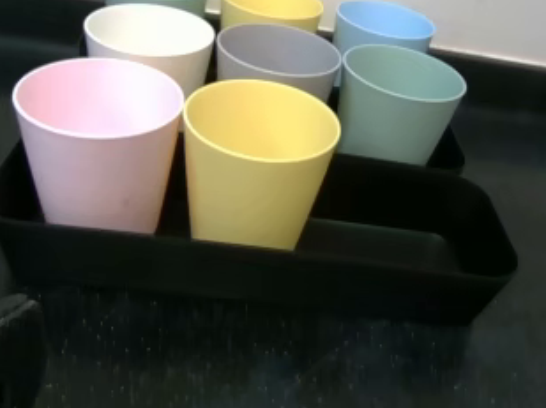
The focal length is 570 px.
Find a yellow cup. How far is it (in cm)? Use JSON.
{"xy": [260, 128], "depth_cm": 30.6}
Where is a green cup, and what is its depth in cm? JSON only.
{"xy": [410, 117], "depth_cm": 32.8}
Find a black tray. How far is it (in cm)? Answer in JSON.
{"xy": [398, 246], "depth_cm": 34.5}
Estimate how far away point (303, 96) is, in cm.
29.6
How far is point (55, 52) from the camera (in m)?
0.48
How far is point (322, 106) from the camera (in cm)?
28.8
